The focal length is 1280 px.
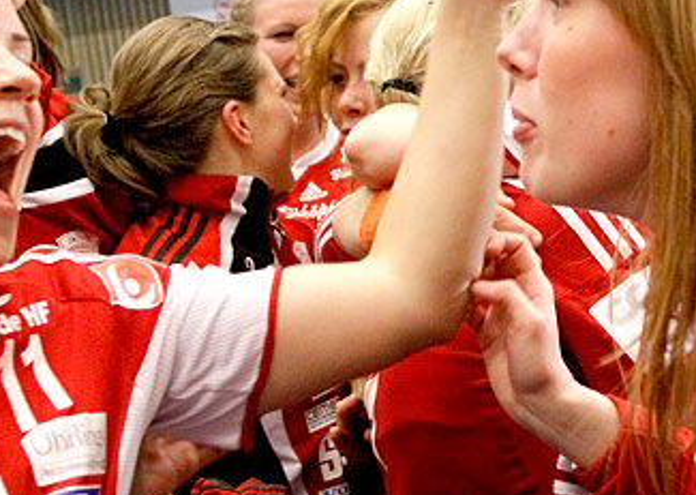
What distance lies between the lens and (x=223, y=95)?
2847mm

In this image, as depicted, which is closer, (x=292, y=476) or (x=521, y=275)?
(x=521, y=275)

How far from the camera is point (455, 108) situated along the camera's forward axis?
154cm

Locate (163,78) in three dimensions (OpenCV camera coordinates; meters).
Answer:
(-0.41, -0.38, 2.84)

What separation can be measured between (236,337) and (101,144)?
4.47ft

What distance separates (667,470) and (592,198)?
307 millimetres

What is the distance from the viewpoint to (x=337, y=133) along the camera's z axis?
3895 millimetres

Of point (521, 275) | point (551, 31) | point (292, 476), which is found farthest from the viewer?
point (292, 476)

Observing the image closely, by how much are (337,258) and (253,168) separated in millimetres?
720

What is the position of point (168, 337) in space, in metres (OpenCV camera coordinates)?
(-0.21, 0.11, 1.53)

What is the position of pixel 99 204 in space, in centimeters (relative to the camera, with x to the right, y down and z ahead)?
(-53, -9, 273)

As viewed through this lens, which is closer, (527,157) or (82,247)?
(527,157)

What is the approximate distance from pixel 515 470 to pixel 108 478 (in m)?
0.66

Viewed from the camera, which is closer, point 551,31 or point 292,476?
point 551,31

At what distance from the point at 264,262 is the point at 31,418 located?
1274 mm

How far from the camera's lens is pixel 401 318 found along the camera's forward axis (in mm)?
1514

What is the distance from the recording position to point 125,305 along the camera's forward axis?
5.04 feet

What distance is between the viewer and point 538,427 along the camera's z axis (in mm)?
1677

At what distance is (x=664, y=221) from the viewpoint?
1291 millimetres

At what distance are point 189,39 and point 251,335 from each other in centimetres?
156

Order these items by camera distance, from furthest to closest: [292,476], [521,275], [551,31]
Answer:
[292,476] → [521,275] → [551,31]

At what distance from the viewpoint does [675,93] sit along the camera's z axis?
1267mm

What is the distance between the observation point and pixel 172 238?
2587mm
